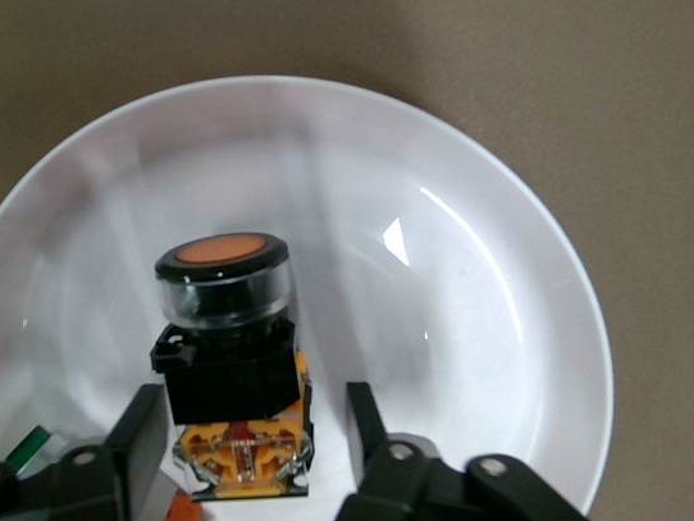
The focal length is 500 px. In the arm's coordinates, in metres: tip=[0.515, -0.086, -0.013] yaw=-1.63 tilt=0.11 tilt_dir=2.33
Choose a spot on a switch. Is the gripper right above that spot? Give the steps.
Switch: at (225, 337)
Where the gripper would land: (254, 405)
Error right in the picture ≈ -0.001 m
Error up in the picture ≈ 0.040 m
Picture right, in the arm's axes = (cos(yaw), sin(yaw)) = (cos(-1.63), sin(-1.63)) = (-0.059, -0.998)
Picture up, in the arm's axes = (-sin(yaw), cos(yaw)) = (0.998, -0.059)
Move = error right * picture right + error up * picture up = -0.001 * (-0.059, -0.998) + 0.040 * (0.998, -0.059) = (0.040, -0.001) m
Goal = tip + move = (0.515, -0.086) + (0.040, -0.001) = (0.555, -0.087) m
Distance to move = sqrt(0.040^2 + (-0.001)^2) = 0.040 m
Lined up (within 0.02 m)? 0.040 >= 0.02, so no
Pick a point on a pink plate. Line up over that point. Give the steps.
Pink plate: at (476, 300)
Where the gripper would land: (254, 405)
Error right in the picture ≈ 0.067 m
Error up in the picture ≈ 0.041 m
Picture right, in the arm's axes = (cos(yaw), sin(yaw)) = (cos(-1.63), sin(-1.63)) = (-0.059, -0.998)
Picture up, in the arm's axes = (-sin(yaw), cos(yaw)) = (0.998, -0.059)
Move = error right * picture right + error up * picture up = 0.067 * (-0.059, -0.998) + 0.041 * (0.998, -0.059) = (0.037, -0.069) m
Goal = tip + move = (0.515, -0.086) + (0.037, -0.069) = (0.552, -0.155) m
Distance to move = sqrt(0.037^2 + (-0.069)^2) = 0.078 m
Lined up already (within 0.02 m)? 0.078 >= 0.02, so no
